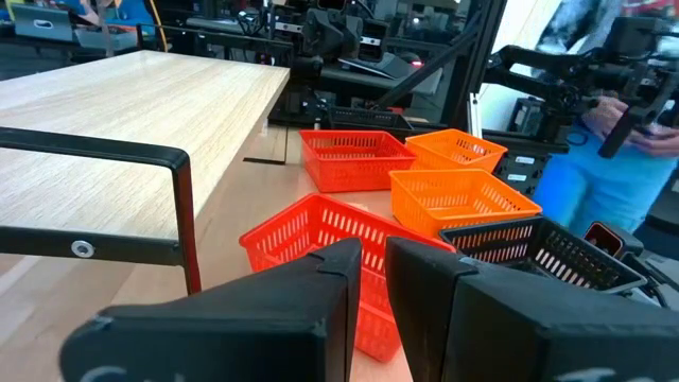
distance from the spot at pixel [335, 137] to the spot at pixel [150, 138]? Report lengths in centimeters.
38 cm or so.
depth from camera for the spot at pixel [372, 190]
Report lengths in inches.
I'd estimate 21 in.
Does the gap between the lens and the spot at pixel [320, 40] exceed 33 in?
No
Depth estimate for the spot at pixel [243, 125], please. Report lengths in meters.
Looks like 0.24 m.
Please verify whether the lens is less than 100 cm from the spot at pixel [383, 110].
Yes
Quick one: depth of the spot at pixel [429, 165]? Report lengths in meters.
It's 0.56 m away.
